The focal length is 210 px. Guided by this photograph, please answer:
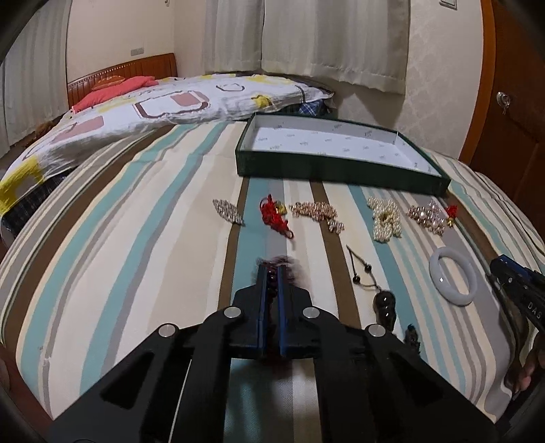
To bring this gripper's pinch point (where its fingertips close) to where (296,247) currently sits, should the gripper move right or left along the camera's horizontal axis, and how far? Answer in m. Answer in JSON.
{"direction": "right", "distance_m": 0.020}

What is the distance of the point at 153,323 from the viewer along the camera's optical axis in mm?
113

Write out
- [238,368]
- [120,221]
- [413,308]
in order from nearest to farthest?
1. [238,368]
2. [413,308]
3. [120,221]

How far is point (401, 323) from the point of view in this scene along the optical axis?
12.0 cm

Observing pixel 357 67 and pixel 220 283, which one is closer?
pixel 220 283

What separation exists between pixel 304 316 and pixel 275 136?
0.352 meters

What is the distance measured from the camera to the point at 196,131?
1.291 feet

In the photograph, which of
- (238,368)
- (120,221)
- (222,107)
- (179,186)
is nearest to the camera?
(238,368)

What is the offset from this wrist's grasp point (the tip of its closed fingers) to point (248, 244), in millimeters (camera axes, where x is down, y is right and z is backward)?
(-14, -21, -44)

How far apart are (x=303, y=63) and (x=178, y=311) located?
45.20 inches

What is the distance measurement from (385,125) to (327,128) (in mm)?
667

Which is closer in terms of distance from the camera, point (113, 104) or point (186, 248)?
point (186, 248)

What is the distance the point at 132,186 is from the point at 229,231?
168mm

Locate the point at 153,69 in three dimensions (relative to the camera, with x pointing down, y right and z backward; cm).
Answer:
(-177.7, -142.2, -170.2)

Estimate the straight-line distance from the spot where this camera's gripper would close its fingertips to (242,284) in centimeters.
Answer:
2.9

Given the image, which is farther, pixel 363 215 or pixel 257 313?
pixel 363 215

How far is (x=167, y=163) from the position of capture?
281 millimetres

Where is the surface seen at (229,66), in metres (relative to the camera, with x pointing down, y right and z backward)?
(-1.073, -0.307, -1.168)

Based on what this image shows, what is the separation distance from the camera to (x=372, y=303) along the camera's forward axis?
0.441ft

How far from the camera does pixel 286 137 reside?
37.1 centimetres

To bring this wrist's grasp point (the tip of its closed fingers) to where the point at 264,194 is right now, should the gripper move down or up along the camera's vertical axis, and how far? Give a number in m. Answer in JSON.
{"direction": "up", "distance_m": 0.062}

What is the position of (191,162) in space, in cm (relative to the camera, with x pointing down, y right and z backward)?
(-8.4, -11.9, -28.2)

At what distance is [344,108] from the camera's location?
949 millimetres

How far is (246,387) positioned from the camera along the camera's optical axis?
9.0 cm

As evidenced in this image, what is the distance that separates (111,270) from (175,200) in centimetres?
10.5

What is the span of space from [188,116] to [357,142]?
488 mm

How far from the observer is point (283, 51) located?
2.954ft
